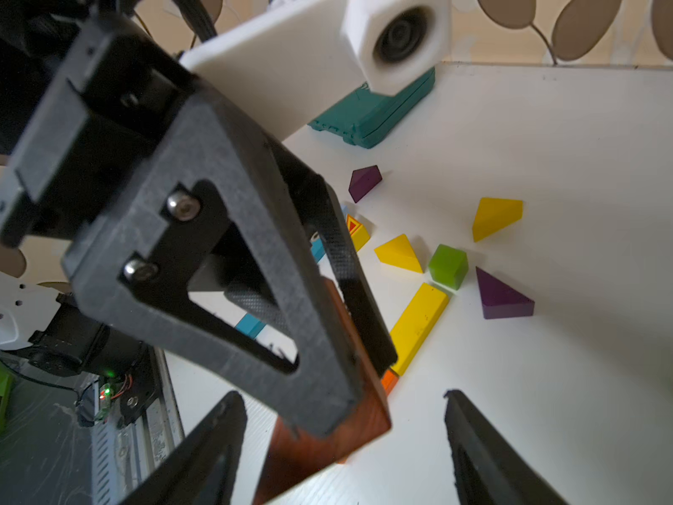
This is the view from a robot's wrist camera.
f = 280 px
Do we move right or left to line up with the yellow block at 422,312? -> Right.
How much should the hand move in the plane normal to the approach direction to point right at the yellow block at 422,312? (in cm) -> You'd move 8 cm to the right and 10 cm down.
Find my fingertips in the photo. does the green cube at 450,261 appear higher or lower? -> In the photo, the green cube at 450,261 appears higher than the fingertips.
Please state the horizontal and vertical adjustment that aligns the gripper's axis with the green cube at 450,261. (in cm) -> To line the gripper up with the green cube at 450,261 in its own frame, it should move 11 cm to the right and 6 cm down.
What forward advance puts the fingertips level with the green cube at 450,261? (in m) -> Still 0.20 m.
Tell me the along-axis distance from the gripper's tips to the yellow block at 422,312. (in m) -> About 0.18 m along the axis.
